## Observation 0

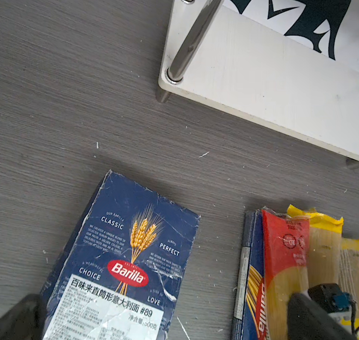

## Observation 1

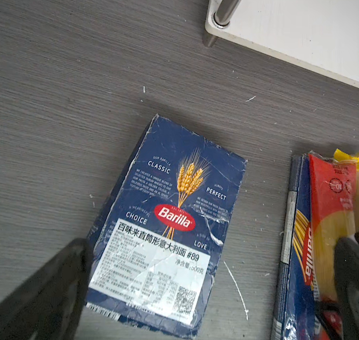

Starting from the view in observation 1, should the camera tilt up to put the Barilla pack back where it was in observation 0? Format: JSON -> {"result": "yes"}
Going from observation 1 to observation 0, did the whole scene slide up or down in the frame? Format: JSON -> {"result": "down"}
